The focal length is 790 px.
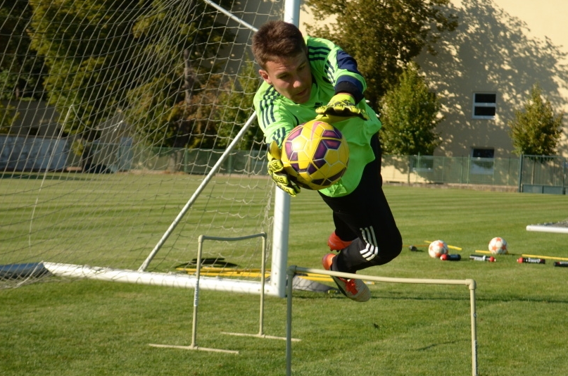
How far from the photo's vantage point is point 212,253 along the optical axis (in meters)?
13.6

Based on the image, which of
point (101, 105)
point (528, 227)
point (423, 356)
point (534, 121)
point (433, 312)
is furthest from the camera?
point (534, 121)

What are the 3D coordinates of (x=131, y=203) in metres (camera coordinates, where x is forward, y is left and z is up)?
(20.79, 3.91, -0.39)

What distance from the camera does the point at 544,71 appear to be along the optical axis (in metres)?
41.7

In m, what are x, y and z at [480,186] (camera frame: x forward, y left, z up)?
(41.09, -10.27, 0.09)

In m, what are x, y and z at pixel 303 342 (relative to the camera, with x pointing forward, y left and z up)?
(7.61, -0.19, -1.47)

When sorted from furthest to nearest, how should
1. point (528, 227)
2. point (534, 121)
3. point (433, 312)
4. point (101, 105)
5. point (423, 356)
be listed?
point (534, 121) → point (528, 227) → point (101, 105) → point (433, 312) → point (423, 356)

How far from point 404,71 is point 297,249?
103 feet

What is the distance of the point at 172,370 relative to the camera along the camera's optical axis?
6.69 meters

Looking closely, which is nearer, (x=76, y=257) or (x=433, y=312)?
(x=433, y=312)

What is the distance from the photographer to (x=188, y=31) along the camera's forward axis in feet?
37.1

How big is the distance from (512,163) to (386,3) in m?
11.4

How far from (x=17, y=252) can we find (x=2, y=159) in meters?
2.72

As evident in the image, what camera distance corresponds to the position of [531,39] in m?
41.7

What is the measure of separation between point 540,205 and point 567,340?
22.5 m

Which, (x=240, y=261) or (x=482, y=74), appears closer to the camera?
(x=240, y=261)

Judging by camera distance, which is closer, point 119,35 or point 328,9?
point 119,35

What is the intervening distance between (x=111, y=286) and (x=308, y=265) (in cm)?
290

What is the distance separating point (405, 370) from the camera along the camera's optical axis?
672 cm

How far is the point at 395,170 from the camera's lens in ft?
146

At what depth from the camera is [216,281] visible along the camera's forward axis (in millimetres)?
10131

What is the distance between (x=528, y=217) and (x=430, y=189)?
57.1 ft

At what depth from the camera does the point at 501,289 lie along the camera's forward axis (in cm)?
1065
